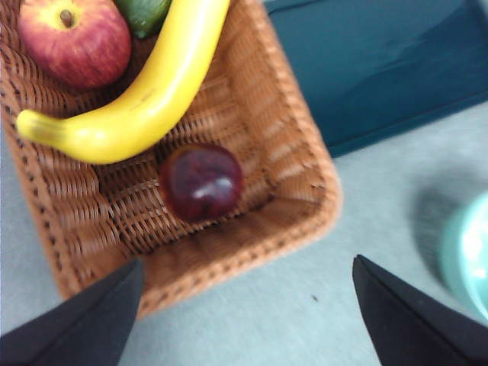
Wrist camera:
How much do the fingers need to go left or right to get in line with the red apple at pixel 75,40?
Answer:
11.4 centimeters to the left.
the wicker basket at pixel 297,184 less than 10 centimeters from the end effector fingertips
Write 1 for yes and 0 for no.
Answer:
0
How far is the yellow banana at pixel 146,91 displaced sideways from the gripper fingers?
Answer:
7.6 centimeters to the left.
